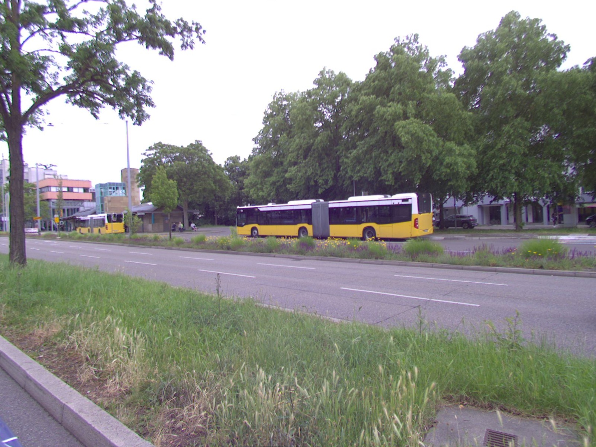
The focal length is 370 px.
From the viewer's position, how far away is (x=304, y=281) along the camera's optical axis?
1013 cm

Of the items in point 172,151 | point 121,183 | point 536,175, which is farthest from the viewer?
point 121,183

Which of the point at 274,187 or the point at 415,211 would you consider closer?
the point at 415,211

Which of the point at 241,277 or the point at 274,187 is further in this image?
the point at 274,187

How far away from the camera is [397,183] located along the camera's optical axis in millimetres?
30345

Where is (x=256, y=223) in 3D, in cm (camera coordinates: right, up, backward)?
(-388, 1, -3381)

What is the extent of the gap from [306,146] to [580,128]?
19320mm

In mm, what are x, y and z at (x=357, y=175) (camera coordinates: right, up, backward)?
(4419, 3541, -28293)

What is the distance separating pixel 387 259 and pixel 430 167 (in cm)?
1395

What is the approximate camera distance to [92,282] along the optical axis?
280 inches

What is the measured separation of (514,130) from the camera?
25889mm

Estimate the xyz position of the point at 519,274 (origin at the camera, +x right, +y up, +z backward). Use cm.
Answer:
(663, -149, -1163)

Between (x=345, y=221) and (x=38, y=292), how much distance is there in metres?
22.5

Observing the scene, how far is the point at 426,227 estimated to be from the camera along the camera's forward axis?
79.5ft

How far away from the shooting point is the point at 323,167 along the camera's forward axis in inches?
1281

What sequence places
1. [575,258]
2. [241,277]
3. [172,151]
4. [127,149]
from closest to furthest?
[241,277], [575,258], [127,149], [172,151]

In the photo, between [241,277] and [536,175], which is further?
[536,175]

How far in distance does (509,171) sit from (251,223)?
68.0 feet

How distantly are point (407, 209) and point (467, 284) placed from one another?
1495cm

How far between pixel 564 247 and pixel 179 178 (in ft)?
154

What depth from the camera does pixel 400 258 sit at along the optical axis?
50.4 ft

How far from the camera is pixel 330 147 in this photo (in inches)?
1349

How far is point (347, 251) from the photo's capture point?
1641 cm
